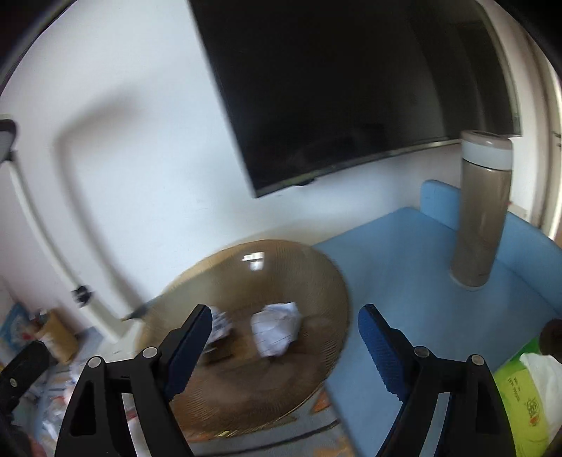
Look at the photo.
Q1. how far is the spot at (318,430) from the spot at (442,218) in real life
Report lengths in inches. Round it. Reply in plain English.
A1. 15 inches

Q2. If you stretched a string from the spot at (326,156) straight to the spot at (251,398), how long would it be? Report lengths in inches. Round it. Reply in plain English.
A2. I get 11 inches.

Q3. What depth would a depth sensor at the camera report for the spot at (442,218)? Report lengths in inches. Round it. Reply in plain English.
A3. About 12 inches.

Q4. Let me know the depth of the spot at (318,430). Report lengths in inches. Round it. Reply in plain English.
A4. 5 inches or so.

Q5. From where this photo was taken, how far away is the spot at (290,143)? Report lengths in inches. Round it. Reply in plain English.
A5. It's about 9 inches away.

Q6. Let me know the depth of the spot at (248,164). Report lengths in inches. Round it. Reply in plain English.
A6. Around 9 inches.

